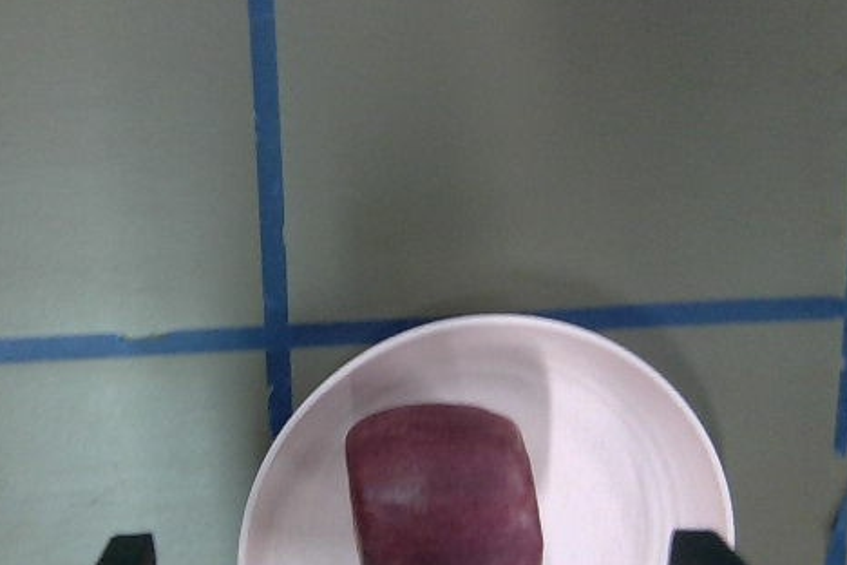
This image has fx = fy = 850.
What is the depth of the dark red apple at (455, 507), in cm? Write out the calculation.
Physical size: about 6.0 cm
Edge pixels: (356, 523), (535, 496)
Apparent size = sqrt((535 - 356)^2 + (523 - 496)^2) = 181 px
Depth = focal length * physical size / apparent size = 850 * 6.0 / 181 = 28.2 cm
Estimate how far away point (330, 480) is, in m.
0.343
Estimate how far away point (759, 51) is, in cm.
32.7
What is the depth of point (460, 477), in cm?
27.8
